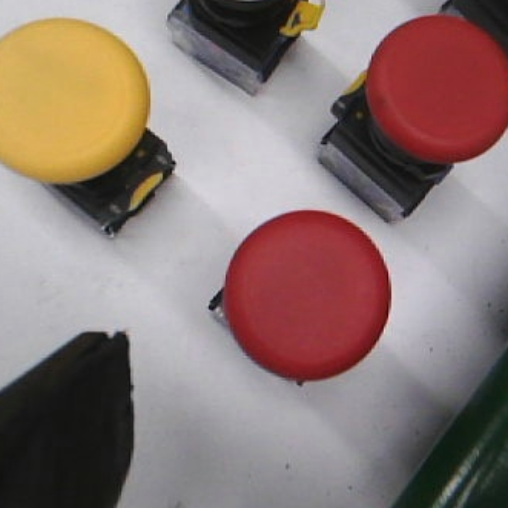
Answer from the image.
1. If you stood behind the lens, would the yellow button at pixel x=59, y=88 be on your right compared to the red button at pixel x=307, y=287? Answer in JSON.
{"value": "no"}
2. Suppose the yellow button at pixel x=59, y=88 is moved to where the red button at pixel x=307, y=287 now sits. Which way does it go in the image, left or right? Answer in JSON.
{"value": "right"}
